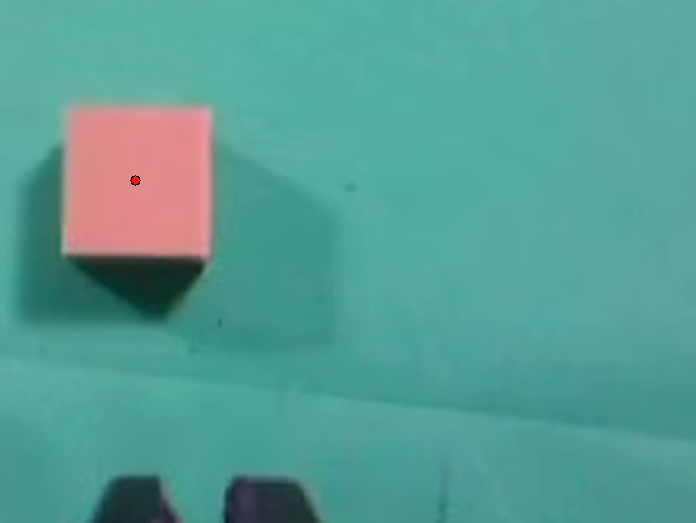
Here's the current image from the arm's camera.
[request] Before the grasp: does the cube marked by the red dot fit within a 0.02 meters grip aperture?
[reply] No.
